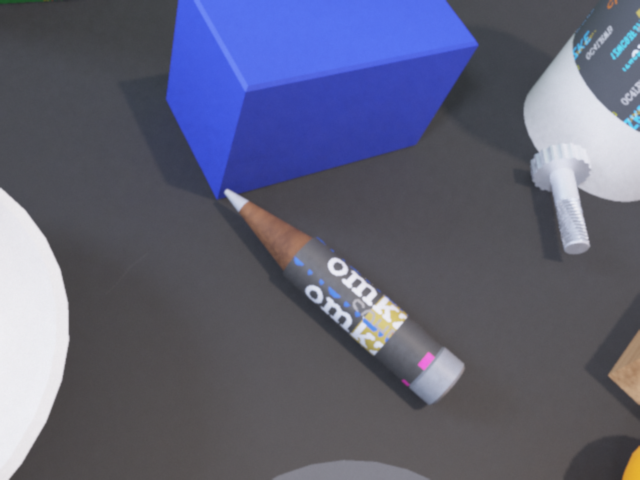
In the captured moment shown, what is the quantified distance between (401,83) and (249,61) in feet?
0.199

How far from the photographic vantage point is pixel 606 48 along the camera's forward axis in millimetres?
266

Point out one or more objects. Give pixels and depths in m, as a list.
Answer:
- block (308, 82): 0.210 m
- marker (356, 305): 0.221 m

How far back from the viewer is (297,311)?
23.3 centimetres

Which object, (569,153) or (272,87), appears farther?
(569,153)

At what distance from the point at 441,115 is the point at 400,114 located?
52mm

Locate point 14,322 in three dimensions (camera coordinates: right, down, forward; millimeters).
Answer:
(-87, 23, 191)

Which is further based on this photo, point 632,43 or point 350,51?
point 632,43

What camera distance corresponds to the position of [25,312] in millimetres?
189

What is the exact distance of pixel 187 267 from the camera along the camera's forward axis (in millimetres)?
230

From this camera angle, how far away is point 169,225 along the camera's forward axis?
0.775 feet

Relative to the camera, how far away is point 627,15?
255 mm

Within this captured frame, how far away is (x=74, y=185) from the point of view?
234mm

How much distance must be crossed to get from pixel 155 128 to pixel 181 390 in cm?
10.3

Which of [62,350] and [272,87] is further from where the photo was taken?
[272,87]

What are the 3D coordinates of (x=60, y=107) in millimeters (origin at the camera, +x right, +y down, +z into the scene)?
(-96, -49, 249)

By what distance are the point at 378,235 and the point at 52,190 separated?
119 millimetres

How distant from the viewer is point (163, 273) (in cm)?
22.6
